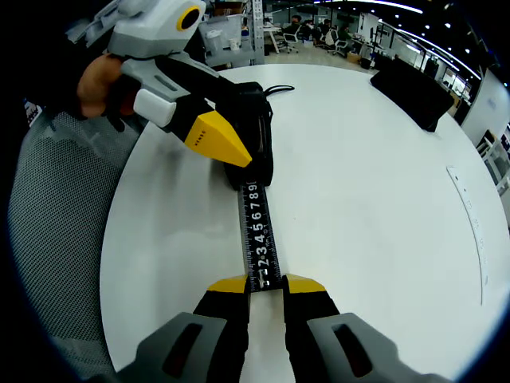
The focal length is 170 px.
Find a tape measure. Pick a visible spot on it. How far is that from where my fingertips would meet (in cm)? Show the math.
Where the fingertips would meet: at (266, 273), depth ≈ 12.5 cm
Tape measure: at (259, 249), depth ≈ 12.3 cm
Ahead = object depth − fingertip depth = 12.3 − 12.5 = -0.2 cm
Right of the fingertips ≈ -0.6 cm
Down from the fingertips ≈ -2.2 cm
Straight-line distance = √(ahead² + right² + down²) = √((-0.2)² + (-0.6)² + (-2.2)²) = 2.3 cm
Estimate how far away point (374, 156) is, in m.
0.184
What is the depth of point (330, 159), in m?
0.184
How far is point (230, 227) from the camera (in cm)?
14.9
